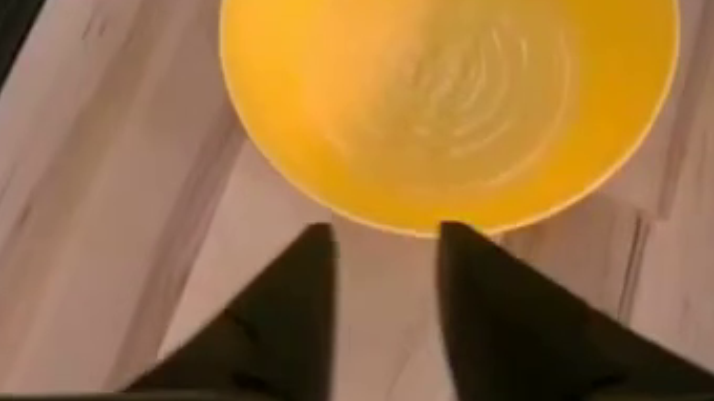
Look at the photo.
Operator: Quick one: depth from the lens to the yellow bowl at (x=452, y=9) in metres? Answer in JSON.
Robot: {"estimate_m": 0.225}
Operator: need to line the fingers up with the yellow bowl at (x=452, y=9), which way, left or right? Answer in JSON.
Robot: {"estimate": "right"}
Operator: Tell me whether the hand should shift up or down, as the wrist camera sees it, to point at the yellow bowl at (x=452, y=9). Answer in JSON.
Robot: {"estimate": "up"}
